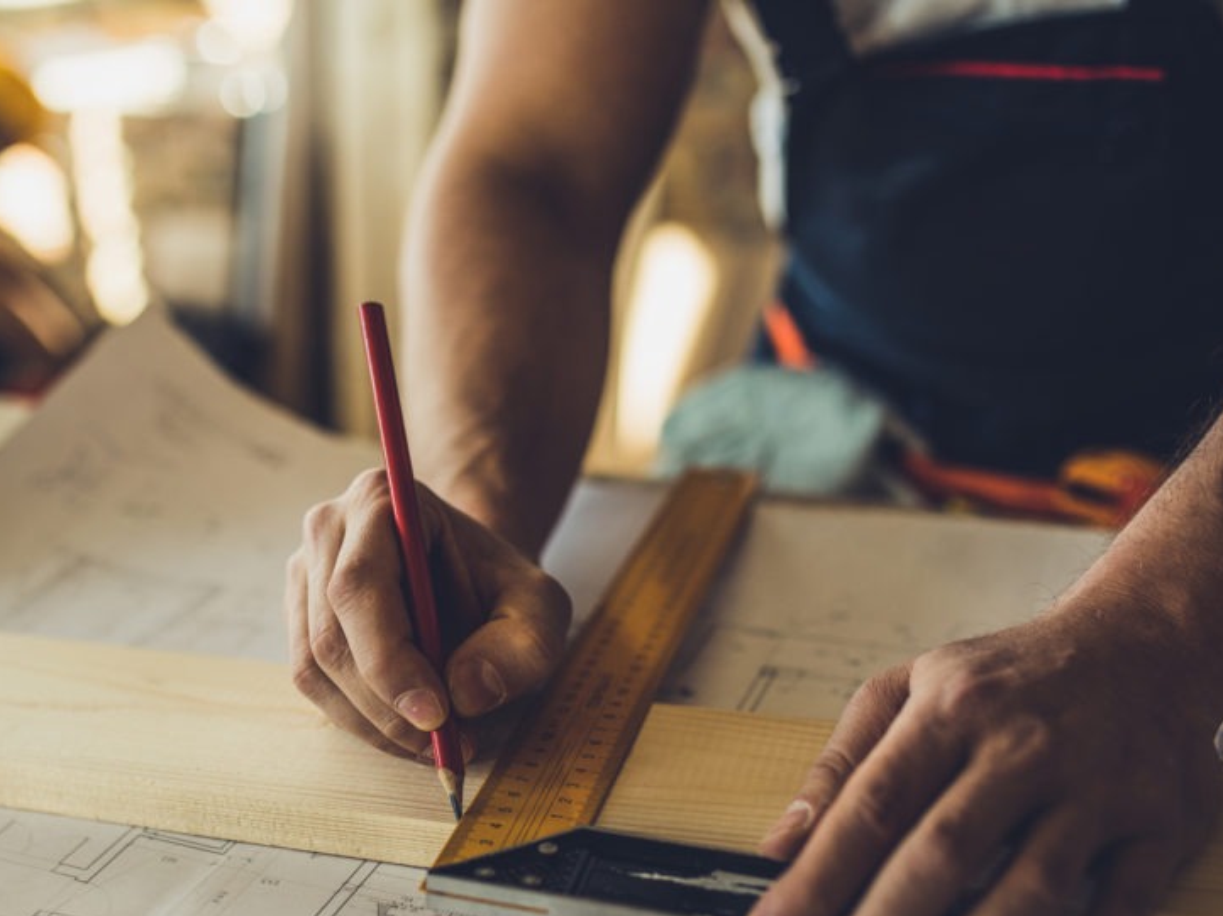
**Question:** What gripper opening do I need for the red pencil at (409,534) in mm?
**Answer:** 7 mm

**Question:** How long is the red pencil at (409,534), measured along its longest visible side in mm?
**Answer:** 165 mm

